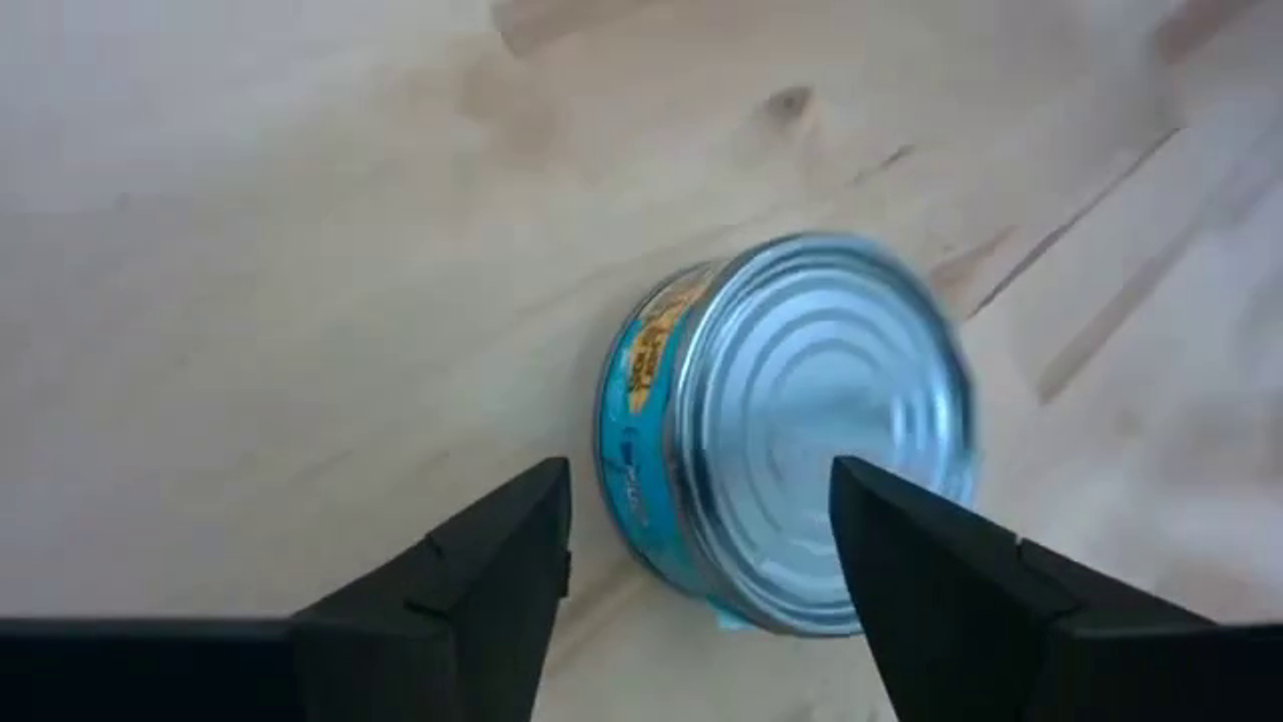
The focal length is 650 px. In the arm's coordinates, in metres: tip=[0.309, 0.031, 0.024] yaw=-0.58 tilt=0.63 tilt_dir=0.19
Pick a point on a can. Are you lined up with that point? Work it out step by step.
Can: at (804, 434)
Where the gripper would land, going straight down: (691, 478)
Error right in the picture: about 0.026 m
Error up in the picture: about 0.008 m
Picture right, in the arm's axes = (cos(yaw), sin(yaw)) = (cos(-0.58), sin(-0.58)) = (0.836, -0.548)
Picture up, in the arm's axes = (-sin(yaw), cos(yaw)) = (0.548, 0.836)
Move = error right * picture right + error up * picture up = 0.026 * (0.836, -0.548) + 0.008 * (0.548, 0.836) = (0.026, -0.008) m
Target = tip + move = (0.309, 0.031) + (0.026, -0.008) = (0.335, 0.023) m
Distance to move = sqrt(0.026^2 + (-0.008)^2) = 0.027 m
Lined up (within 0.02 m)? 0.027 >= 0.02, so no
